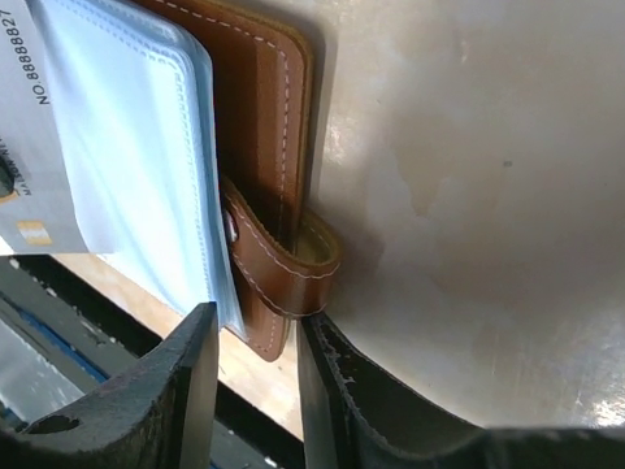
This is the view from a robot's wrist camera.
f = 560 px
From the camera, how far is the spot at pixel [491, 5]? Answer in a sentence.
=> The range from the camera to the spot at pixel [491, 5] is 7.6 cm.
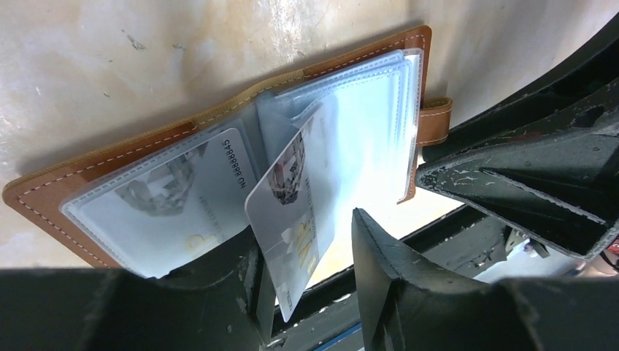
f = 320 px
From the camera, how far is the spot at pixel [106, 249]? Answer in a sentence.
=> The range from the camera to the spot at pixel [106, 249] is 11.4 cm.
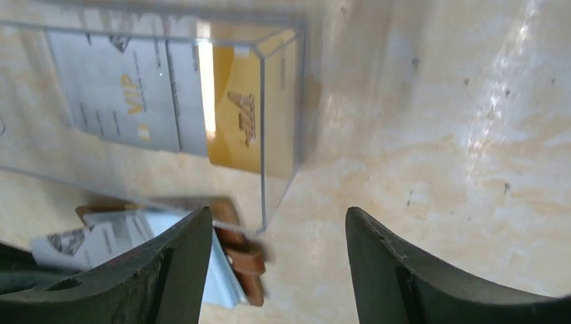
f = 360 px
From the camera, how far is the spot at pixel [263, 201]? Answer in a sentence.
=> The range from the camera to the spot at pixel [263, 201] is 25.3 cm.
